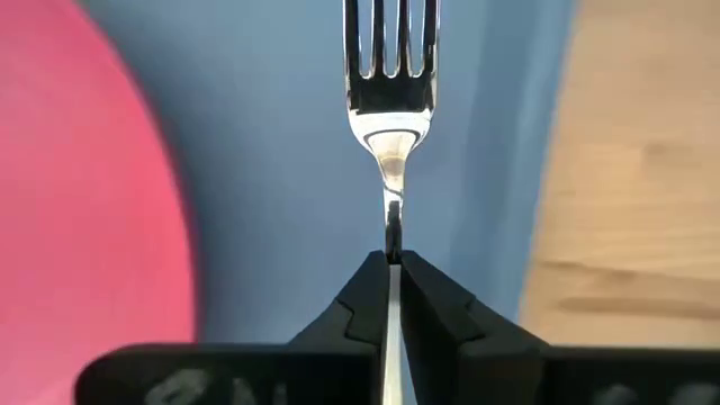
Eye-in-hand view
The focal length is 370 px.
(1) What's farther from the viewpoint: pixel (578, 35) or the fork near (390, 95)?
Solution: pixel (578, 35)
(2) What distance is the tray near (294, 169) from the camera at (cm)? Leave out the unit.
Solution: 14.3
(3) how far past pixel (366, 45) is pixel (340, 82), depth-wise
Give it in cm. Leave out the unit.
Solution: 2.8
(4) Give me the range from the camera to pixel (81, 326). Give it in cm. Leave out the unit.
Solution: 15.7
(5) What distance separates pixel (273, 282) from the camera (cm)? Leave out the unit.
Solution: 15.0
